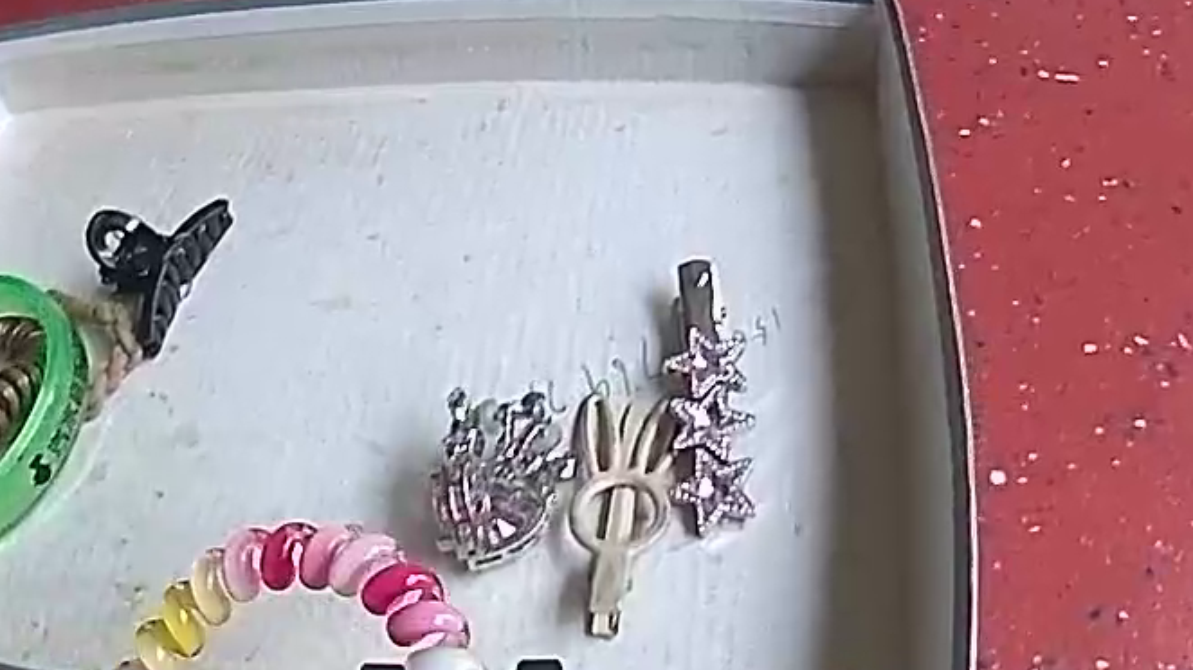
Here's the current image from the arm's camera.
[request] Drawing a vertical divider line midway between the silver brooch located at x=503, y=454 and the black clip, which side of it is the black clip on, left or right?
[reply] Left.
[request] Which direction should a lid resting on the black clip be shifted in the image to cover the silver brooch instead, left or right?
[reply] Right.
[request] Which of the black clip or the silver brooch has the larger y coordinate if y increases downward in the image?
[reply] The silver brooch.
